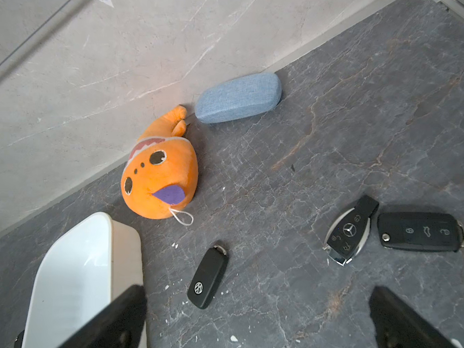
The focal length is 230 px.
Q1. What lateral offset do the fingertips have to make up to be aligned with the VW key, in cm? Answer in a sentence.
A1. It comes to 6.7 cm left.

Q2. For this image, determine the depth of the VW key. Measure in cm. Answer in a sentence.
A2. That's 28.5 cm.

